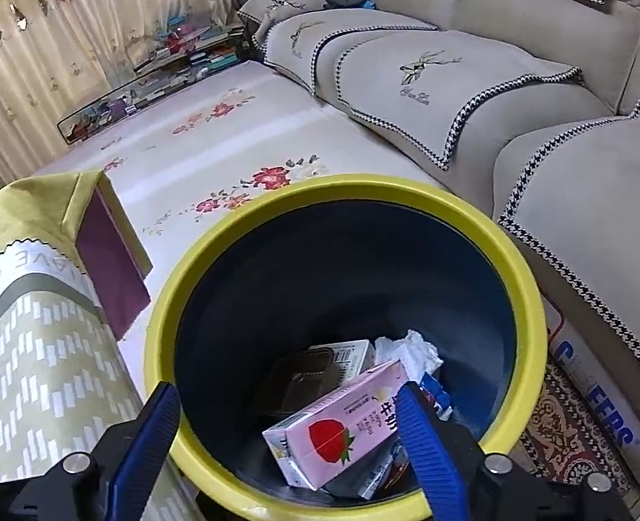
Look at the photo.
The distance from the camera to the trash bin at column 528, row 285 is 19.2 centimetres.
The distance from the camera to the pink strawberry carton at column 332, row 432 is 23.8 centimetres.
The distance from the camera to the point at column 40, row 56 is 175.9 centimetres.
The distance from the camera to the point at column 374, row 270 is 31.7 centimetres.
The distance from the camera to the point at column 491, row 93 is 73.0 centimetres.
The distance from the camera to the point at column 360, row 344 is 35.2 centimetres.
